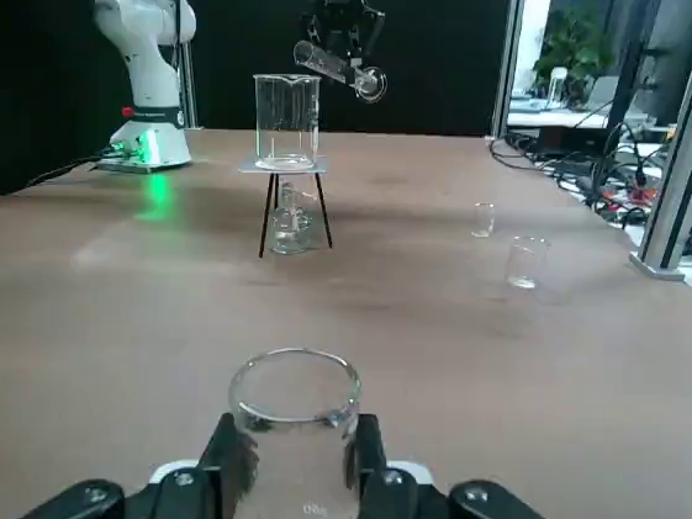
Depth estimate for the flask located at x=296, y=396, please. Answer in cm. 14.2 cm
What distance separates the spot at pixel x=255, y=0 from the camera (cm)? 164.9 cm
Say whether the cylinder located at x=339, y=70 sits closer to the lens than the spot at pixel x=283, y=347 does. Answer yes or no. No
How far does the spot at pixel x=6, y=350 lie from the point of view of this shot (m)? 0.458 m
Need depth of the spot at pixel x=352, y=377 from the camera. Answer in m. 0.146 m
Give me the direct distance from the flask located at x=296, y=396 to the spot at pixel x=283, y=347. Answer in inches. 13.6 in
